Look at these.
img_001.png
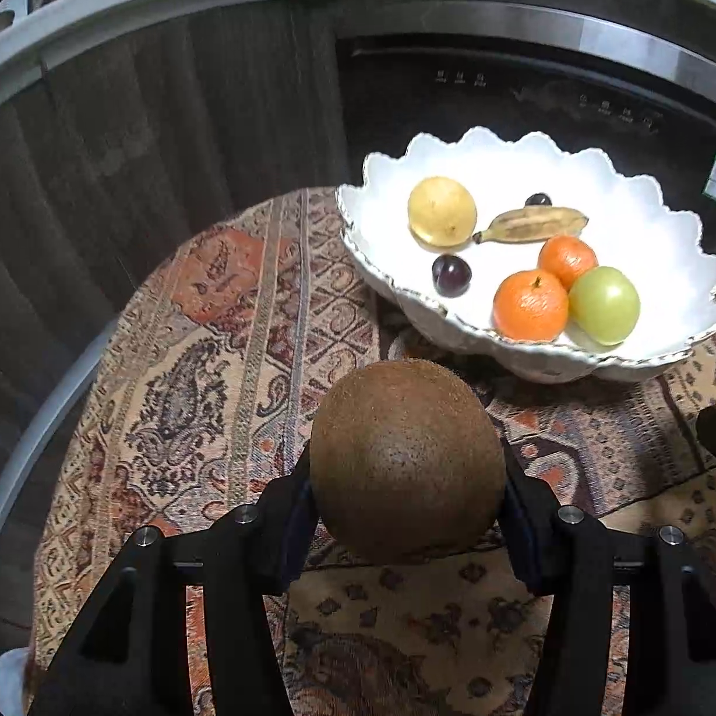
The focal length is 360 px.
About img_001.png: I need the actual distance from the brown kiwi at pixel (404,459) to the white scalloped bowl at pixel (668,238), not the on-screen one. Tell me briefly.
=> It's about 29.5 cm.
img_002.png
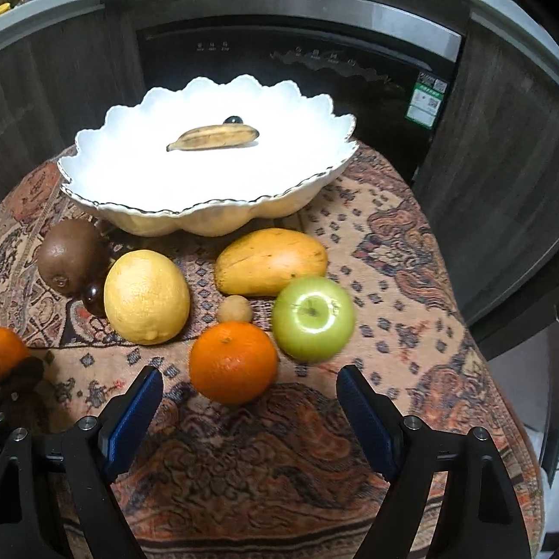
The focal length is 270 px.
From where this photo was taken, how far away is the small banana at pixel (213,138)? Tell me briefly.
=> Close to 25.3 cm.
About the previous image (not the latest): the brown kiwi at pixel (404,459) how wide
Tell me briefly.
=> My estimate is 5.4 cm.
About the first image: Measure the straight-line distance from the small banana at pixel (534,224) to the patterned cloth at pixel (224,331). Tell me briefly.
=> That's roughly 25.5 cm.
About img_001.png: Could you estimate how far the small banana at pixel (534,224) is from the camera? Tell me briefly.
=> Roughly 26.5 cm from the viewpoint.
